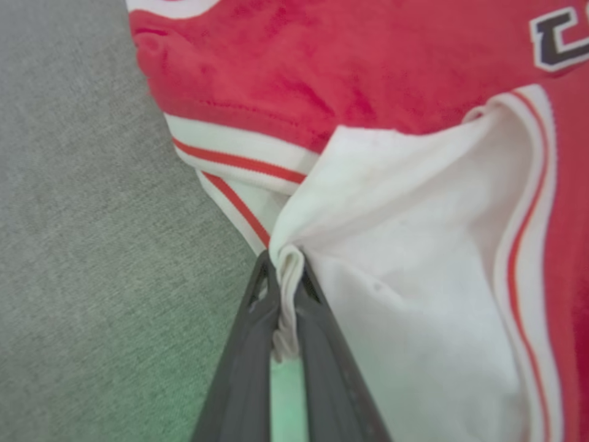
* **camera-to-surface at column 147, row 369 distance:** 106 millimeters
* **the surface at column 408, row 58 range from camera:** 109 millimeters
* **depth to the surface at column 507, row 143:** 98 millimeters
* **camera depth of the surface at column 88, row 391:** 107 millimeters
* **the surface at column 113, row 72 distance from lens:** 133 millimeters
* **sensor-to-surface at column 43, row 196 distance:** 126 millimeters
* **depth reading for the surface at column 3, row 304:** 118 millimeters
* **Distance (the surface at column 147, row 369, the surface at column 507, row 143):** 145 millimeters
